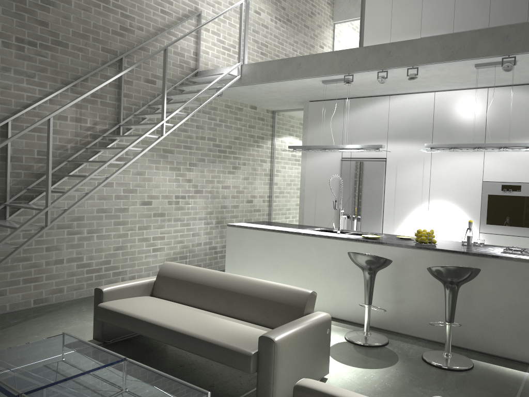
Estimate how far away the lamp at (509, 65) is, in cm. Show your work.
Endpoints: (508, 56), (508, 71)
True size ≈ 15.8 cm
Apparent size = 71 − 56 = 15 px
Focal length ≈ 460 px
Depth = focal length × true size / apparent size = 460 × 15.8 / 15 = 484.5 cm
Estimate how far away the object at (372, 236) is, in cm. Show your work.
Endpoints: (361, 236), (380, 237)
True size ≈ 22.0 cm
Apparent size = √((380 − 361)² + (237 − 236)²) = 19 px
Depth = focal length × true size / apparent size = 460 × 22.0 / 19 = 532.6 cm
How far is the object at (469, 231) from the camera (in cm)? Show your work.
Endpoints: (469, 220), (469, 246)
True size ≈ 29.7 cm
Apparent size = 246 − 220 = 26 px
Depth = focal length × true size / apparent size = 460 × 29.7 / 26 = 525.5 cm
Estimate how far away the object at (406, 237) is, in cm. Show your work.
Endpoints: (396, 237), (414, 238)
True size ≈ 21.6 cm
Apparent size = √((414 − 396)² + (238 − 237)²) = 18 px
Depth = focal length × true size / apparent size = 460 × 21.6 / 18 = 552.0 cm
